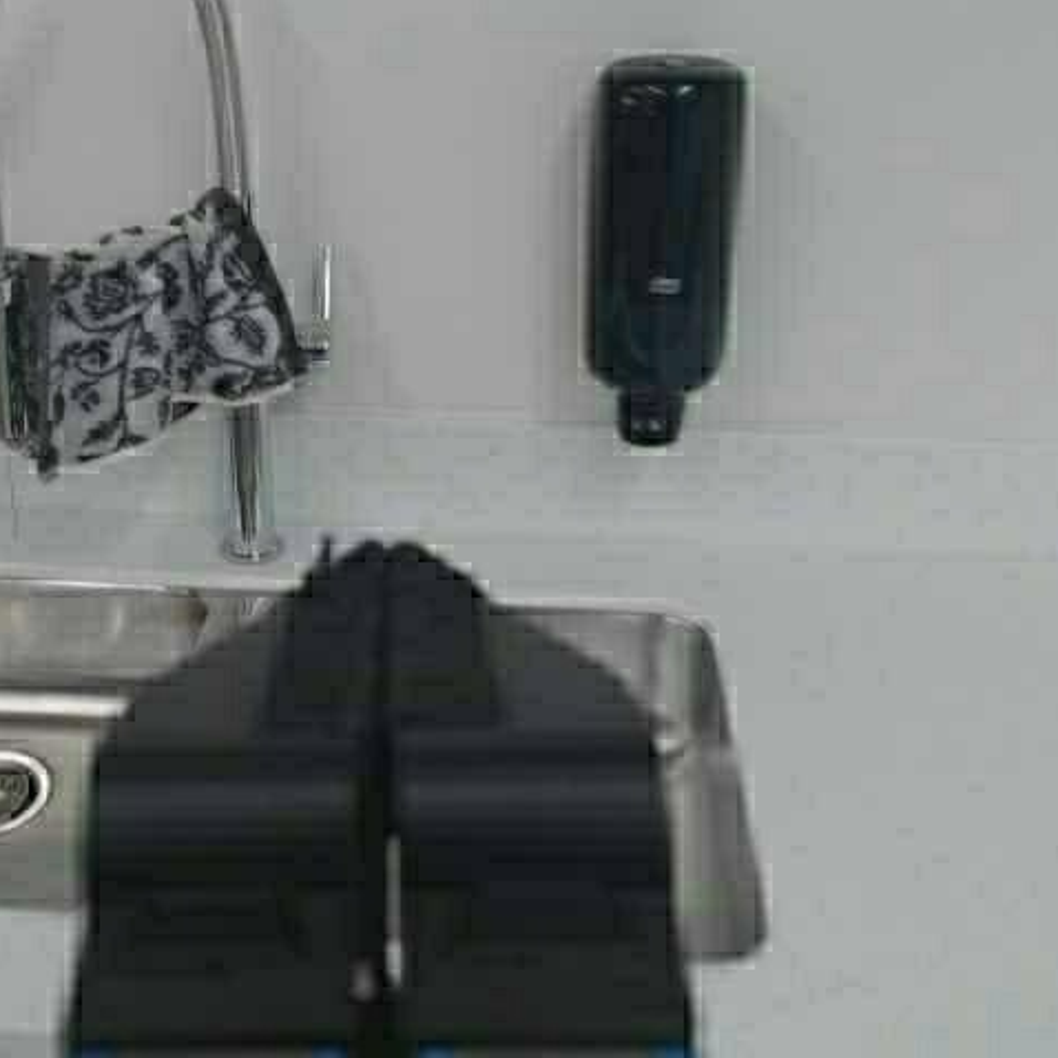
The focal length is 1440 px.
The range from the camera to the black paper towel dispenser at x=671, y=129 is thirty-nine inches.
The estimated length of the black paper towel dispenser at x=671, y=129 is eleven inches.
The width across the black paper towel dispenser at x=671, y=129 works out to four inches.
